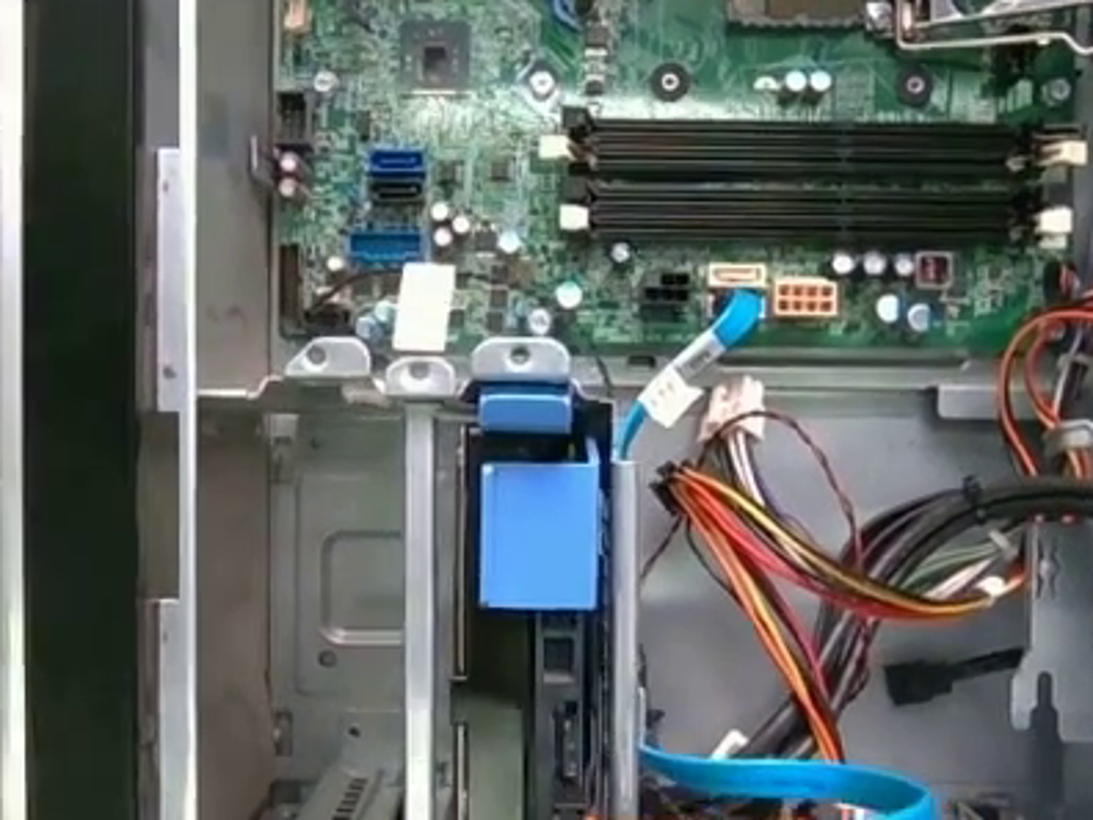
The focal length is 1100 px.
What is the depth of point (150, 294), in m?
0.185
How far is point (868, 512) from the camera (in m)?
0.349
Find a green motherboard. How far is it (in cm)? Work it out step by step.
Pixel: (578, 78)
Opposite edges: (280, 67), (1075, 67)
Apparent span = 1075 − 280 = 795 px
Physical span ≈ 24.4 cm
Distance from the camera = focal length × physical span ÷ apparent span = 1100 × 24.4 ÷ 795 = 33.8 cm
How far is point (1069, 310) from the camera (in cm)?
30.8
